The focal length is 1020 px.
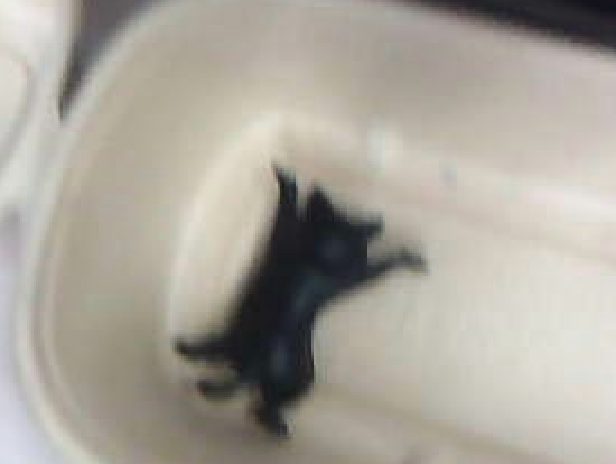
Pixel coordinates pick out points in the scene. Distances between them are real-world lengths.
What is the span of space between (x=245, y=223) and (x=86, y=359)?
2.15 inches

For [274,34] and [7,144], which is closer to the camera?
[274,34]

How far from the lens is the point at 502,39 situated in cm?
20.6

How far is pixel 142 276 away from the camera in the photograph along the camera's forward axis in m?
0.24

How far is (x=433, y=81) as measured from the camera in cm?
22.2

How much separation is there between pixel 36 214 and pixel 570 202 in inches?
4.82

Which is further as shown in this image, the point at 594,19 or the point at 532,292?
the point at 532,292

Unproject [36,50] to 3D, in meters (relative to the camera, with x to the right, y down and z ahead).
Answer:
(-0.072, -0.048, 0.266)

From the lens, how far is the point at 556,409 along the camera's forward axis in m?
0.24

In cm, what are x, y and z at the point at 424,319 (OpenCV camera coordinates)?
(2.8, 2.1, 24.5)

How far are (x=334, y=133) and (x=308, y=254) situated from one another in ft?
0.10

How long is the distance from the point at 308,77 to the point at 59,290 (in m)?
0.07

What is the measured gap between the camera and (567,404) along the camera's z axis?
237 millimetres

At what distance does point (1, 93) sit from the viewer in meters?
0.27

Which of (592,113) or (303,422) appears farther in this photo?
(303,422)

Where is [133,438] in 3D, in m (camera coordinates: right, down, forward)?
(-0.038, 0.045, 0.218)

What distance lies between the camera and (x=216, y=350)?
0.24 metres

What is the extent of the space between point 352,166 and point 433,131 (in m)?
0.02

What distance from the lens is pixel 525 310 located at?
0.794 ft

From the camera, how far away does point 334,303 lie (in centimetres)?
24.2

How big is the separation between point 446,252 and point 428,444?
0.05 meters
